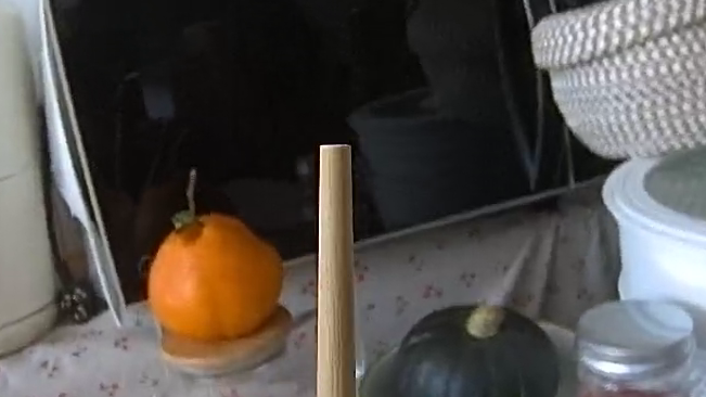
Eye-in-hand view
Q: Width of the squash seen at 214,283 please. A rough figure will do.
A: Roughly 3 inches.
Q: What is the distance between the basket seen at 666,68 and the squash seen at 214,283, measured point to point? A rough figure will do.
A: Estimated: 12 inches.
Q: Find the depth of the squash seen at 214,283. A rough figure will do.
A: Approximately 18 inches.
